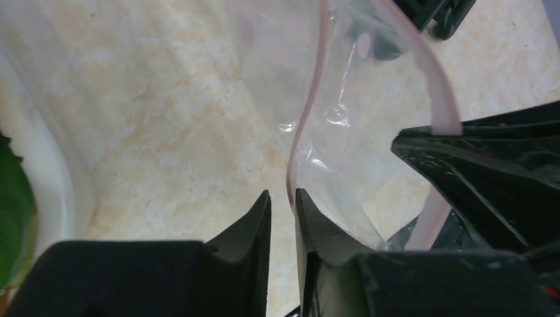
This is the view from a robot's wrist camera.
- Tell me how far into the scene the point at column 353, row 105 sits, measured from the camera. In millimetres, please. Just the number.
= 379
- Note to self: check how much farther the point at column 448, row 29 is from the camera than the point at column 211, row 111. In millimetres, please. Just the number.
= 76
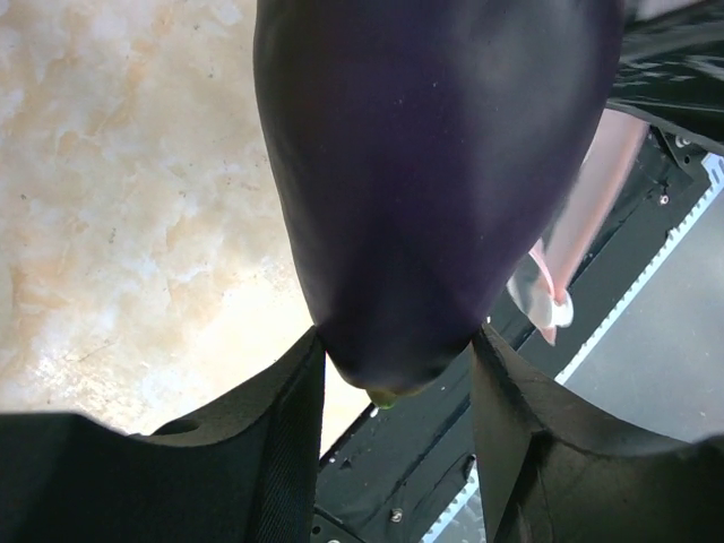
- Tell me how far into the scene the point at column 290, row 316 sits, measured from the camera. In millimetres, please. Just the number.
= 329
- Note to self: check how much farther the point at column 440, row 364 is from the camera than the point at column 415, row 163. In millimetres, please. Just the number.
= 40
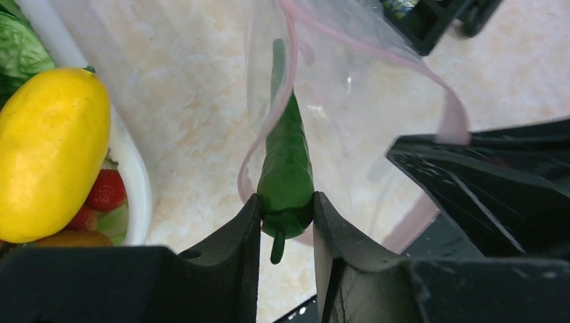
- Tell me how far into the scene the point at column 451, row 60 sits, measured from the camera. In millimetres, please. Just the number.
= 432
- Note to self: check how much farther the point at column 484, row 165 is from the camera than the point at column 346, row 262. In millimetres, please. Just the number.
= 60
